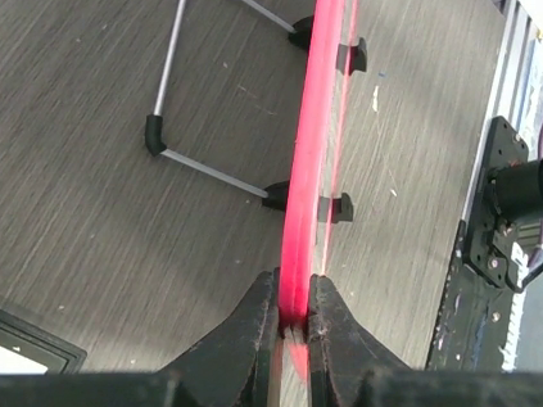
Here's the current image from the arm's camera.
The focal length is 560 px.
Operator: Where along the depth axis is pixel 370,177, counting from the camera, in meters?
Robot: ~0.492 m.
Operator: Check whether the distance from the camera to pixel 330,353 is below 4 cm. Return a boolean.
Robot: False
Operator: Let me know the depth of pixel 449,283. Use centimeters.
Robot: ~53.0 cm.
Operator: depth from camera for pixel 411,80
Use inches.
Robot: ~22.0 in.
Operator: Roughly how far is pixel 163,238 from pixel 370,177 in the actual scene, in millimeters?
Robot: ~211 mm.
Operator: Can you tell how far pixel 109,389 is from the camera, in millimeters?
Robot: ~34 mm.
